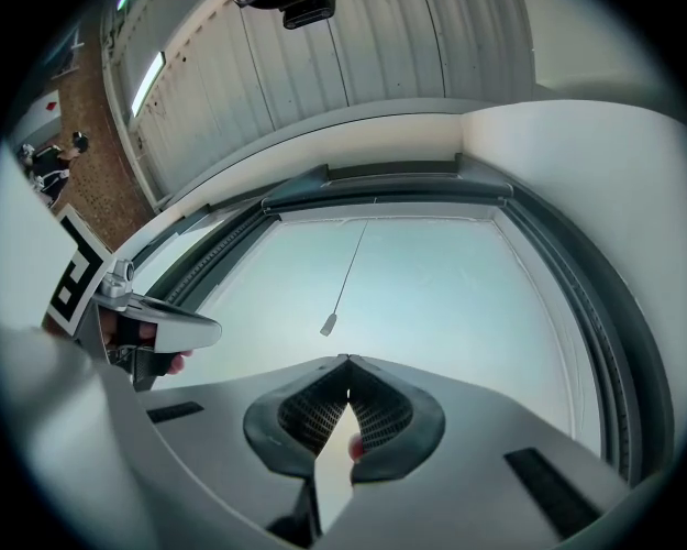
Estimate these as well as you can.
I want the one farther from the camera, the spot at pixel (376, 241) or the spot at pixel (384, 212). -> spot at pixel (384, 212)
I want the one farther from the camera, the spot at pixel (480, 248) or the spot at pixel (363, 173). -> spot at pixel (363, 173)
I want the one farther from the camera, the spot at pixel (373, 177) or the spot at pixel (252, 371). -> spot at pixel (373, 177)
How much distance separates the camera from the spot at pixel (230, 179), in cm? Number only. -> 137.7
